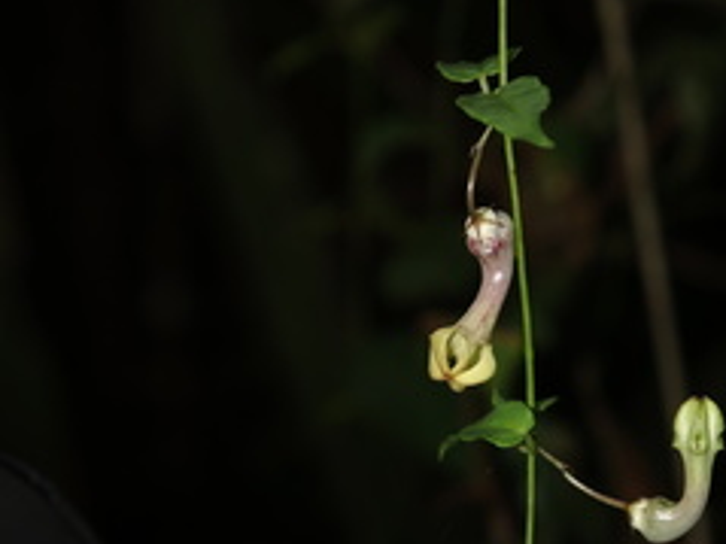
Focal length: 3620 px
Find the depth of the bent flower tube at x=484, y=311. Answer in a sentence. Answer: The range from the camera to the bent flower tube at x=484, y=311 is 67.1 cm.
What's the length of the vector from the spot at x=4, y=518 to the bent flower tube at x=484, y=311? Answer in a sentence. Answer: distance from the spot at x=4, y=518 to the bent flower tube at x=484, y=311 is roughly 9.6 cm
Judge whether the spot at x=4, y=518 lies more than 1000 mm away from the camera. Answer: no
